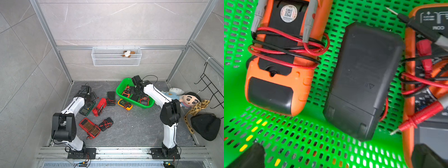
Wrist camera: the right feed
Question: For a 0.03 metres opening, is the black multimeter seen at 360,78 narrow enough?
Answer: nope

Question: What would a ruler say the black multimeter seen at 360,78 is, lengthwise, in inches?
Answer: 4.5 inches

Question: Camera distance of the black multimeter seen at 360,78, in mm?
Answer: 168 millimetres

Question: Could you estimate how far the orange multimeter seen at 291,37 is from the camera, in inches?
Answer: 6.5 inches

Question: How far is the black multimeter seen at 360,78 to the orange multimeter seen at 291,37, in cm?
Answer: 8.5 centimetres

